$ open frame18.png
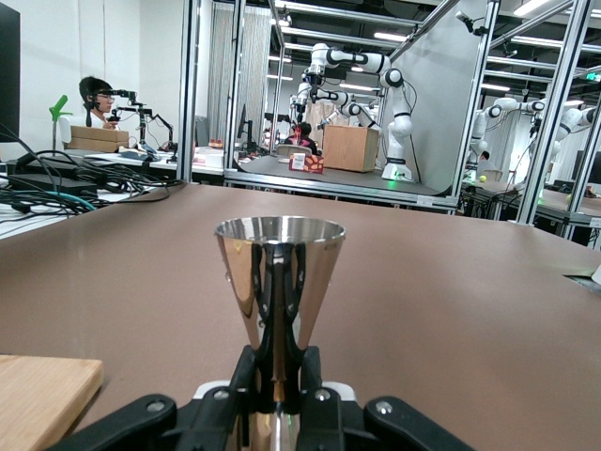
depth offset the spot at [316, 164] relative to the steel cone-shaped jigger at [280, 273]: 2.268 m
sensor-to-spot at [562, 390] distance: 0.321 m
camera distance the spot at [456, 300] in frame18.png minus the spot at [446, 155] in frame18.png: -1.502 m
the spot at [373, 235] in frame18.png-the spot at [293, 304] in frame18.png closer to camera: the spot at [293, 304] in frame18.png
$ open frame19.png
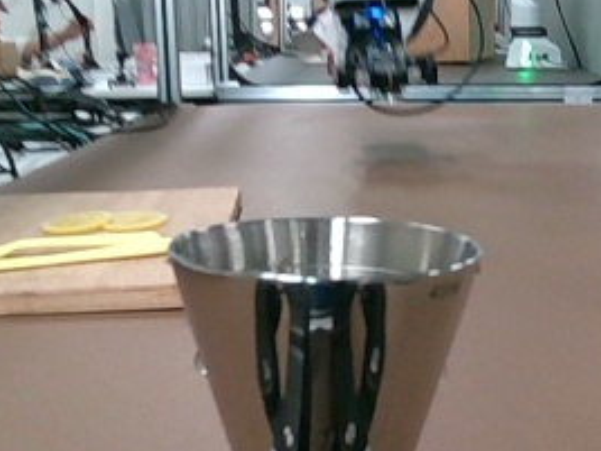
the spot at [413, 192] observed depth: 0.951 m
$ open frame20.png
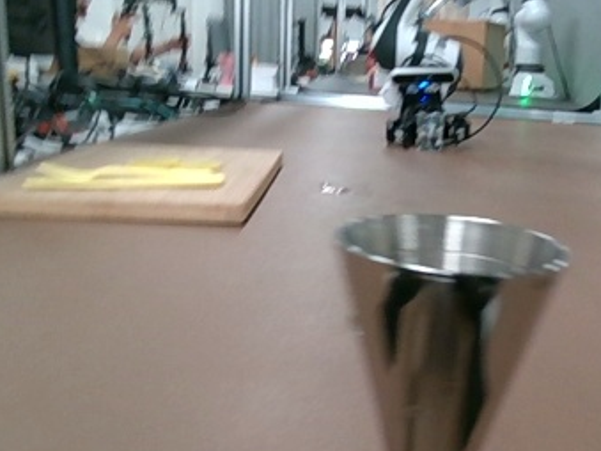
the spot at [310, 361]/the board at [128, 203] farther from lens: the board at [128, 203]
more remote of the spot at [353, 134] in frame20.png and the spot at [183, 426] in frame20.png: the spot at [353, 134] in frame20.png
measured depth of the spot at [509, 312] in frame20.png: 0.134 m
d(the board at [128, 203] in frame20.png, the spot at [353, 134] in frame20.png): 0.755 m
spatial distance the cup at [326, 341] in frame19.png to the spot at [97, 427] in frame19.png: 0.330 m
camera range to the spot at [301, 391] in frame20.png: 0.317 m
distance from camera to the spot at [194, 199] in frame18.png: 0.988 m
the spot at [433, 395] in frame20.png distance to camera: 0.141 m
